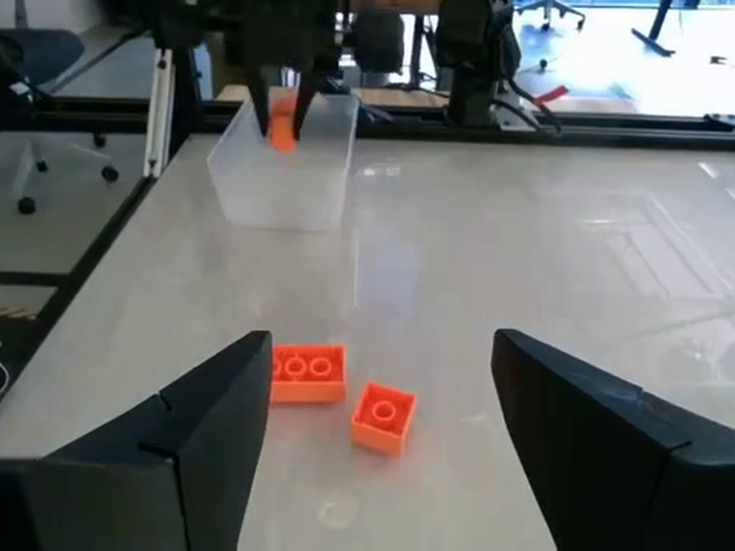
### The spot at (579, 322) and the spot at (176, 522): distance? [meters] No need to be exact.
0.38 meters

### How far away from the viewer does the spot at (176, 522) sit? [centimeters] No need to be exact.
6 centimeters

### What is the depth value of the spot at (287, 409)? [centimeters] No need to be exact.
32 centimeters

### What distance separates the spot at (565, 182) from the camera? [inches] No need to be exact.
22 inches

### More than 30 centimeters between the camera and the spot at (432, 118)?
Yes

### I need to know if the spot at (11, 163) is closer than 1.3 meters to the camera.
No

